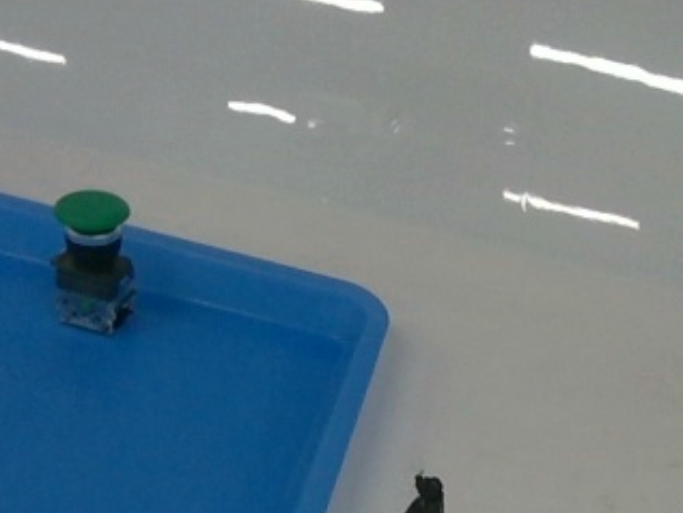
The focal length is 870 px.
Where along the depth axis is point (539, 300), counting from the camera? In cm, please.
63.0 centimeters.

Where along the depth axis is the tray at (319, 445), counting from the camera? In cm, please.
43.0 centimeters.

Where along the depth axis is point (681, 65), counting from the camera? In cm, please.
65.8 centimeters.

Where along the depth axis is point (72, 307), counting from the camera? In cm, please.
51.5 centimeters.

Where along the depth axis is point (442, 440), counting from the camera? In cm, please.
48.9 centimeters.

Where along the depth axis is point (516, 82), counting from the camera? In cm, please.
67.5 centimeters.

